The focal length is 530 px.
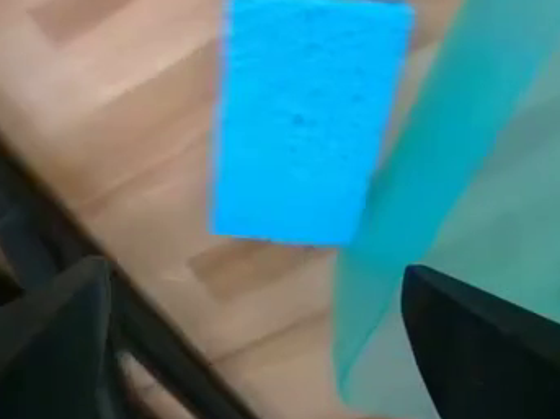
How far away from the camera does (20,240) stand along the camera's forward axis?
212 mm

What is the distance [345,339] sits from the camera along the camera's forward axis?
29.9 cm

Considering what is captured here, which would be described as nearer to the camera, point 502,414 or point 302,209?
point 502,414

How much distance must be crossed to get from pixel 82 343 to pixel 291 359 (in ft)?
0.767

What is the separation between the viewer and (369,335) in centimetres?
29.8

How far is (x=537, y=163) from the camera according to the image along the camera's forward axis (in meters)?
0.238

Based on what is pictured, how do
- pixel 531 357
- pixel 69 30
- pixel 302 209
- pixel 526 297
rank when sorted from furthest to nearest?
1. pixel 526 297
2. pixel 302 209
3. pixel 69 30
4. pixel 531 357

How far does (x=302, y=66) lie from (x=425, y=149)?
0.069m

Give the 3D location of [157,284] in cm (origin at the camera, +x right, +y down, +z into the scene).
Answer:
(-6.3, 3.9, 26.8)

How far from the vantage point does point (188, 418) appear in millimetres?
324

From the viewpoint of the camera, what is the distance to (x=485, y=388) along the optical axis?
3.33 inches

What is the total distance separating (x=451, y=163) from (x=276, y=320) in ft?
0.397

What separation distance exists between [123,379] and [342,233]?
0.371ft

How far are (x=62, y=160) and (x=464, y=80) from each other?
0.552 ft

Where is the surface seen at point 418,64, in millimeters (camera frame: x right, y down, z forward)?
(52, -55, 207)

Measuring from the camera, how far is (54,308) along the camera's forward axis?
7.8 cm

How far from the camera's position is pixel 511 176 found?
0.792 ft

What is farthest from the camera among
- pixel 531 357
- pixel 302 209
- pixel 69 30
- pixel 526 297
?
pixel 526 297

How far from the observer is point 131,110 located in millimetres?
209

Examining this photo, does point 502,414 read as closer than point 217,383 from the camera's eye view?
Yes

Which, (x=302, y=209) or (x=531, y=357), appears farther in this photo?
(x=302, y=209)

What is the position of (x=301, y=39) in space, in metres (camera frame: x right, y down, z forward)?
(0.007, -0.060, 0.189)

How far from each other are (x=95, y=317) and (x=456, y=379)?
2.47 inches
